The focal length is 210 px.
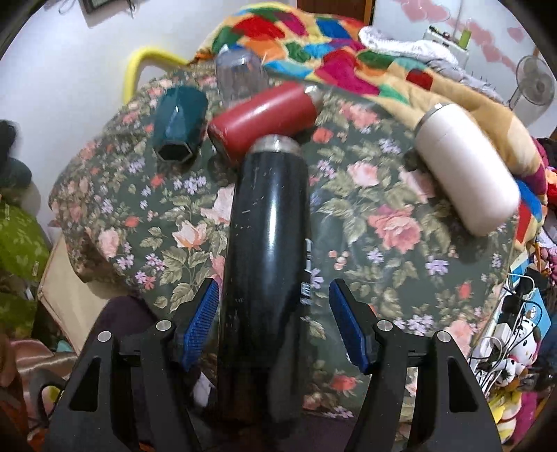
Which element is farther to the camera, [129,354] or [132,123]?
[132,123]

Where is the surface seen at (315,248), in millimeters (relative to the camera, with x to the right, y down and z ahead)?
(40, 16, 190)

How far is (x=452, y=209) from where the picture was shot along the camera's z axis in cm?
18.8

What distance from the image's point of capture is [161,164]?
0.831 feet

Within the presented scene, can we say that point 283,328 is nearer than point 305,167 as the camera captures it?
Yes

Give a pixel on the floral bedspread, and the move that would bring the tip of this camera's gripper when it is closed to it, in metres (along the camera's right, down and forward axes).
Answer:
[383, 195], offset (0.116, -0.073, 0.074)

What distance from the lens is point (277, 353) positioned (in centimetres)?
10.3

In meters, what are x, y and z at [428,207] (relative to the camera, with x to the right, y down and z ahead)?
(0.174, -0.025, 0.192)

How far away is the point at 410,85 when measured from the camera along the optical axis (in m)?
0.405

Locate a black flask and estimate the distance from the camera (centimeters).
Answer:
[266, 250], 12.8 centimeters

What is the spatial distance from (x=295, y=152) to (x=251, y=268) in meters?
0.100

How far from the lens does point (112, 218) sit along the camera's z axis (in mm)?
228

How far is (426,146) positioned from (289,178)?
0.551 ft

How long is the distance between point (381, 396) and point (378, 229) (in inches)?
6.75

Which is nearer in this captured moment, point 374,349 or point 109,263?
point 374,349

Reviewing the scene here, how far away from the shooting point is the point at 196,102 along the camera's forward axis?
223 millimetres

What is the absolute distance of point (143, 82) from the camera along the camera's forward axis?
0.925 m

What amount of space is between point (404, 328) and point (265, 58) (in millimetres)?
659

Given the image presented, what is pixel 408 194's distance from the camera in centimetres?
20.0
